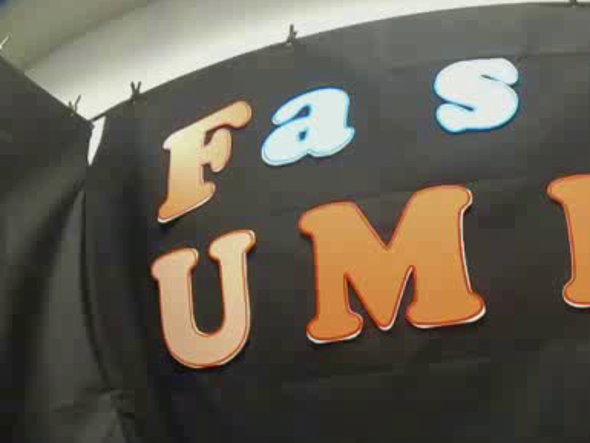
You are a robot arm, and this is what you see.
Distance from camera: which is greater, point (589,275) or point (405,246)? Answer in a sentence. Comparing how far point (589,275) and point (405,246) are from the camera, the farther is point (405,246).
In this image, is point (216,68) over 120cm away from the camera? Yes
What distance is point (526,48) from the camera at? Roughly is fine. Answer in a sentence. The distance from the camera to point (526,48) is 120cm.
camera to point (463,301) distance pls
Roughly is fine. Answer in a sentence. The camera sees point (463,301) at a depth of 95cm.
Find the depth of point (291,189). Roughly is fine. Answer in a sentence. Point (291,189) appears at a camera distance of 128cm.
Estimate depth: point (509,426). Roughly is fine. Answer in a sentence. The image puts point (509,426) at a depth of 81cm.
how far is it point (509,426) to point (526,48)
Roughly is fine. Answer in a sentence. The real-world distance between point (509,426) and point (526,48) is approximately 109cm.
